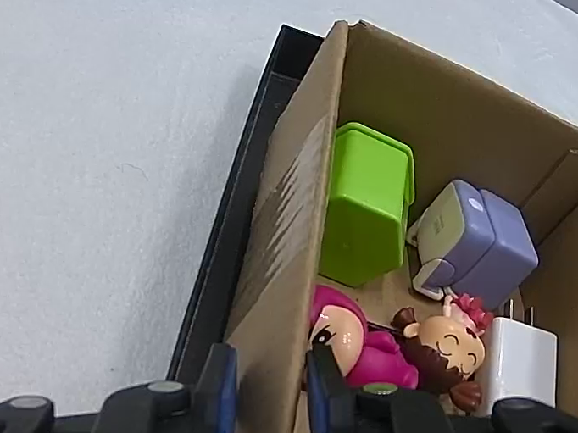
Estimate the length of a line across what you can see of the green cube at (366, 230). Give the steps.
Physical size ≈ 6.5 cm
Edges: (360, 285), (378, 131)
Apparent size = √((378 - 360)² + (285 - 131)²) = 155 px
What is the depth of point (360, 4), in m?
0.47
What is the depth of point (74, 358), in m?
0.22
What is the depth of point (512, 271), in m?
0.26
